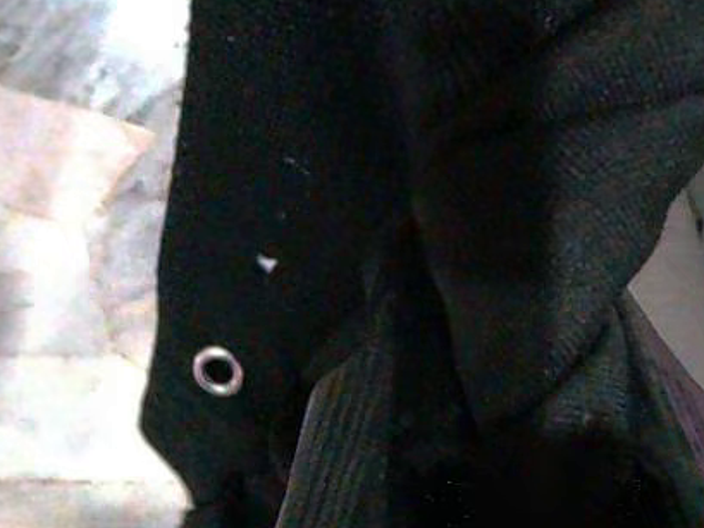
The range from the camera to the surface at (234, 451) is 12.2 cm.
The range from the camera to the surface at (625, 489) is 5.9 cm.
The range from the camera to the surface at (4, 147) is 109.2 cm.
The range from the camera to the surface at (584, 391) is 6.1 cm.
The range from the camera to the surface at (69, 348) is 91.2 cm.
The range from the camera to the surface at (136, 179) is 105.2 cm.
